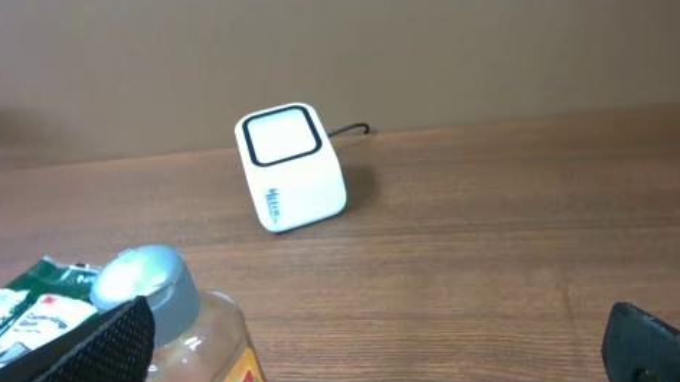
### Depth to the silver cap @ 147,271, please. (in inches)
I'd say 6.3 in.

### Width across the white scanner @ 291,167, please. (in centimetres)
Close to 8.6 cm.

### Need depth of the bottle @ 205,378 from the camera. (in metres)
Approximately 0.169 m.

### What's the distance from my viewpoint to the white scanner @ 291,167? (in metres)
That's 0.451 m.

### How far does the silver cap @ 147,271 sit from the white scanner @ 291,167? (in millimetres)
roughly 293 mm

